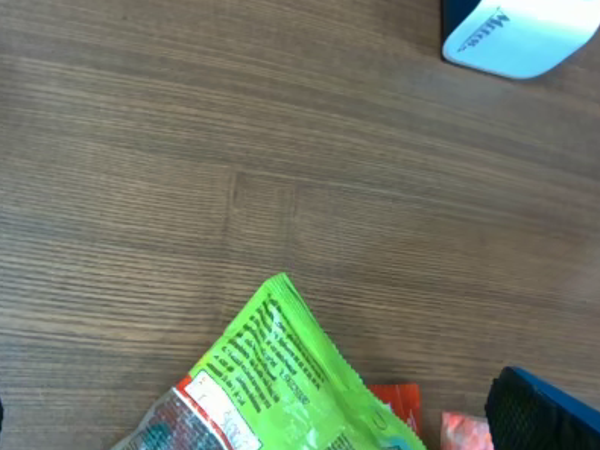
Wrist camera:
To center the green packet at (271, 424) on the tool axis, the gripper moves 1.1 cm to the right and 11.1 cm down.
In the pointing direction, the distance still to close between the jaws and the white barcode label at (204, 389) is 9.1 cm.
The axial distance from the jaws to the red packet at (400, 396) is 13.1 cm.
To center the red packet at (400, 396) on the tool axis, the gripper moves 8.5 cm to the right and 13.3 cm down.
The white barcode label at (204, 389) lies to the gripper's left.
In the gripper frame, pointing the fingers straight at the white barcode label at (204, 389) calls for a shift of 1.8 cm to the left and 8.9 cm down.
